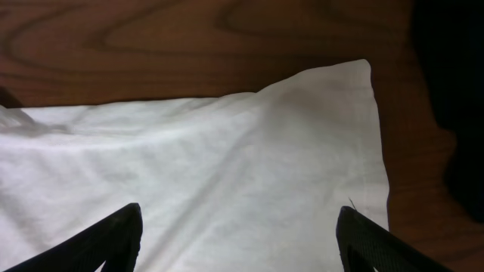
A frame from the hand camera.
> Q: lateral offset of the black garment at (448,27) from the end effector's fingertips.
16.7 cm to the right
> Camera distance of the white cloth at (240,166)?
~22.3 cm
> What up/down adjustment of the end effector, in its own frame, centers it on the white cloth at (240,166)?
4.8 cm down
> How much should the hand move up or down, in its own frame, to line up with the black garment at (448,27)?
6.9 cm up
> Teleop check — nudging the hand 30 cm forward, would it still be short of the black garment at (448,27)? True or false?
false
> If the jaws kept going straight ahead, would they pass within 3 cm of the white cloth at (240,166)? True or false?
false
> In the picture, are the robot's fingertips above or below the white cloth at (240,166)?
below
